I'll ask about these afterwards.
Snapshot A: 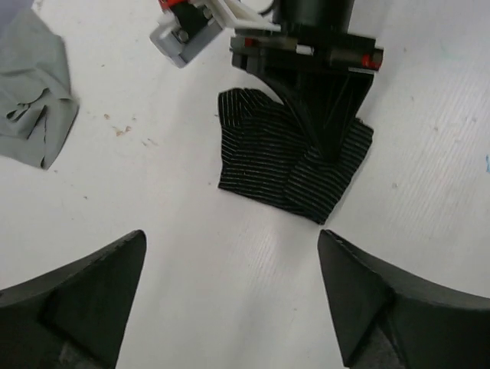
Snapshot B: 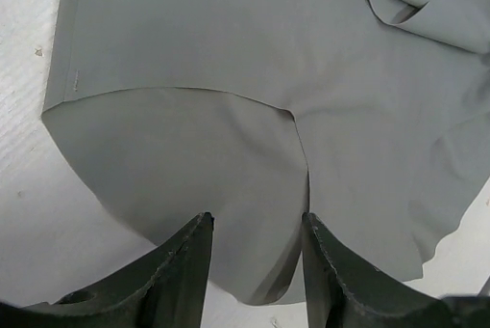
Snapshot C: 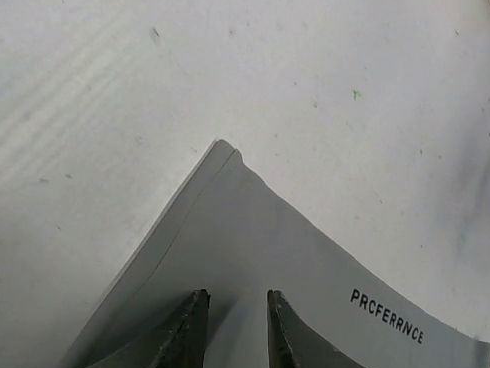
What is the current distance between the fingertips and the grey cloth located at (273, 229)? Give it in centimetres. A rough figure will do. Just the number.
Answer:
4
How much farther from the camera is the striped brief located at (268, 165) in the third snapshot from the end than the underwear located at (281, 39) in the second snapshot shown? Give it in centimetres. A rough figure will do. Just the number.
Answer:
13
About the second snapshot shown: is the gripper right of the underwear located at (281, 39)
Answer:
no
